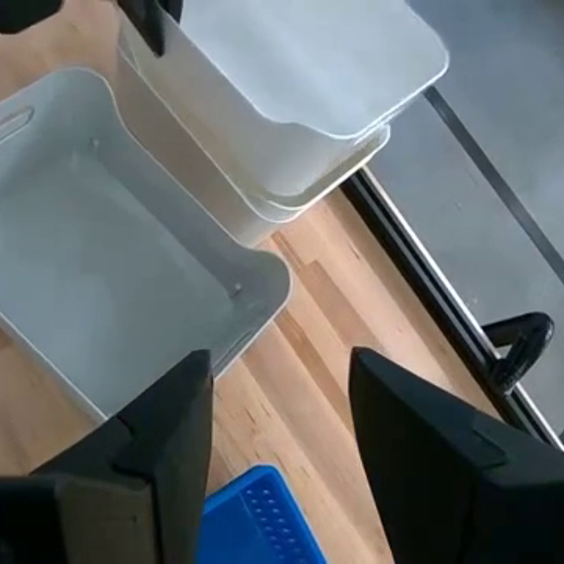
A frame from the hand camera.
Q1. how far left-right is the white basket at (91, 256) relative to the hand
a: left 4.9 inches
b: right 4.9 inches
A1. a

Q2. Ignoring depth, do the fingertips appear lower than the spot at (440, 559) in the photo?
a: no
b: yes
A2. a

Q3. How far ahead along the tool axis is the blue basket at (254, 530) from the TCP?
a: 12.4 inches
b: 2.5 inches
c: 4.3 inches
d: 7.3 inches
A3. d

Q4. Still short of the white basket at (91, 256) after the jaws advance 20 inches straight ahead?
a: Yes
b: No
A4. b

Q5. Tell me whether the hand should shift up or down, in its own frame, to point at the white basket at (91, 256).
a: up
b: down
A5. b

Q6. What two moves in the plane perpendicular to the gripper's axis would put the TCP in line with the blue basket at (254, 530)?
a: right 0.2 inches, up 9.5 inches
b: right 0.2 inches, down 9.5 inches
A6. b

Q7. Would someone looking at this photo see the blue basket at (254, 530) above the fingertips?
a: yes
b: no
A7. b

